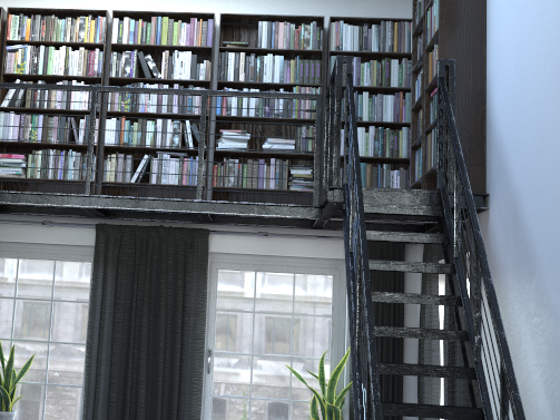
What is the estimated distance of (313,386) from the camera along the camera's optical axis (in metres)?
8.18

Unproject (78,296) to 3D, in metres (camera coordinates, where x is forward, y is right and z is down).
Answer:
(8.22, -1.69, 0.73)

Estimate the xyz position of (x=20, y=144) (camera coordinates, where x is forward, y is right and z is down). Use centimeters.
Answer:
(798, -214, -54)

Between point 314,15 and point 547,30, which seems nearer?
point 547,30

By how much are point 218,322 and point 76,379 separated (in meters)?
1.27

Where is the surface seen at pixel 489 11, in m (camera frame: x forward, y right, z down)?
(6.22, 1.30, -1.23)

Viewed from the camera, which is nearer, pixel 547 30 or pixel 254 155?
pixel 547 30

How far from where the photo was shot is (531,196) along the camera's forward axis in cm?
514

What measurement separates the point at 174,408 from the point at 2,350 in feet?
4.91

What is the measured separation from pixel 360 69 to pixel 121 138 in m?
2.01

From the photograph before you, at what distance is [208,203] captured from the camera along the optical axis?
7243 millimetres

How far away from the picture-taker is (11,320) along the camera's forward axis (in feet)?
26.9

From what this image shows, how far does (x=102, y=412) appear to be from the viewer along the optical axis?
789 cm

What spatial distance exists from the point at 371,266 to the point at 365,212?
50cm

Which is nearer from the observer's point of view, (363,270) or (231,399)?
(363,270)

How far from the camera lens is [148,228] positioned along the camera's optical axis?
804 cm

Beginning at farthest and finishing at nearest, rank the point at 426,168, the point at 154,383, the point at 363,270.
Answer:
the point at 154,383, the point at 426,168, the point at 363,270

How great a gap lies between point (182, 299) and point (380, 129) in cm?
208

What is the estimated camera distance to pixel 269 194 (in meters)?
8.18

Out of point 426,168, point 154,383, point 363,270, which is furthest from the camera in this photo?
point 154,383

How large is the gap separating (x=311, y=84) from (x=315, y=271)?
1.54 meters

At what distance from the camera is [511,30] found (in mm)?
5637

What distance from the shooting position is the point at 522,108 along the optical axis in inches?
211
